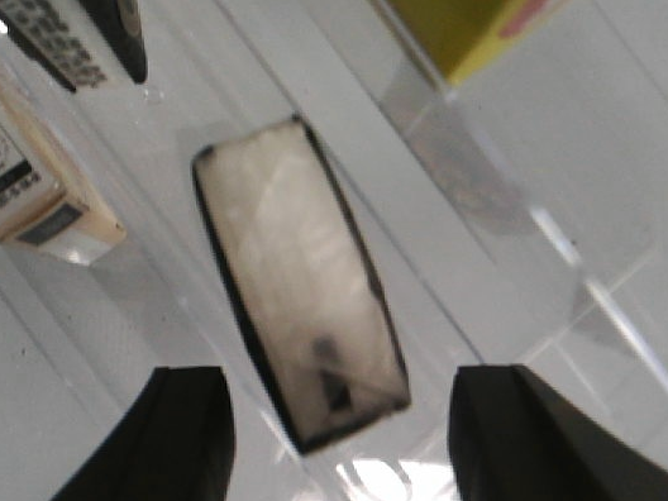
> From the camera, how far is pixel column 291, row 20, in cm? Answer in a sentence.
From where the picture was taken, pixel column 291, row 20 is about 26.8 cm away.
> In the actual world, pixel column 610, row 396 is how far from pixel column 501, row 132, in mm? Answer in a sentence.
The actual distance between pixel column 610, row 396 and pixel column 501, row 132 is close to 125 mm.
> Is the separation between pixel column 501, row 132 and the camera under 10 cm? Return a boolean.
False
